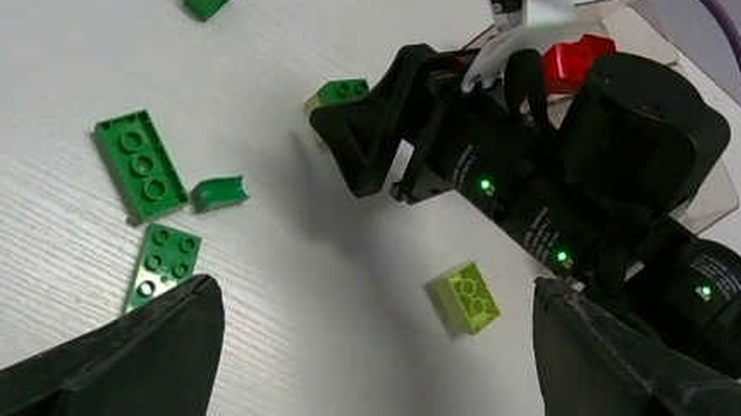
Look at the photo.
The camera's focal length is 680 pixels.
**fingertips—the small green brick seen at x=131, y=148 distance, in mm? A rough figure will do. Number only.**
299

